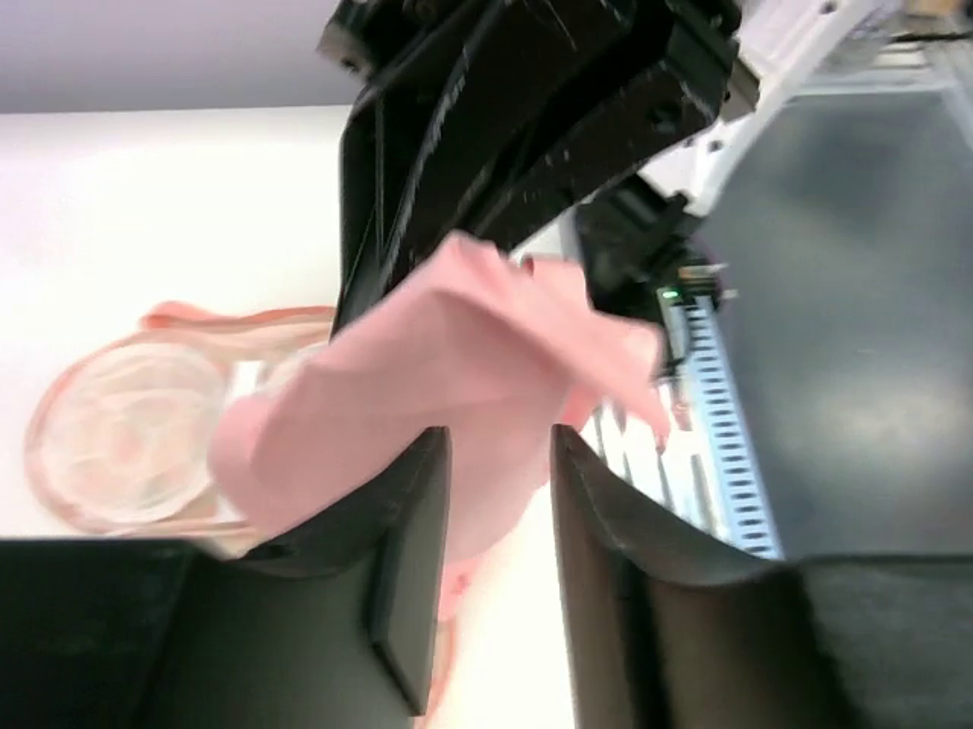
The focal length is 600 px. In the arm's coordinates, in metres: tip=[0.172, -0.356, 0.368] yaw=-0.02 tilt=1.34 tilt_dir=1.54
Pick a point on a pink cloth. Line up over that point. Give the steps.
Pink cloth: at (491, 348)
Where the gripper would land: (493, 593)
Error right in the image: about -0.002 m
Error up in the image: about 0.027 m
Image right, in the arm's axes = (cos(yaw), sin(yaw)) = (cos(-0.02), sin(-0.02)) = (1.000, -0.020)
Image up, in the arm's axes = (-sin(yaw), cos(yaw)) = (0.020, 1.000)
Move = error right * image right + error up * image up = -0.002 * (1.000, -0.020) + 0.027 * (0.020, 1.000) = (-0.001, 0.027) m
Goal = tip + move = (0.172, -0.356) + (-0.001, 0.027) = (0.171, -0.329) m
Distance to move = sqrt((-0.001)^2 + 0.027^2) = 0.027 m
Already lined up (within 0.02 m)? 0.027 >= 0.02, so no
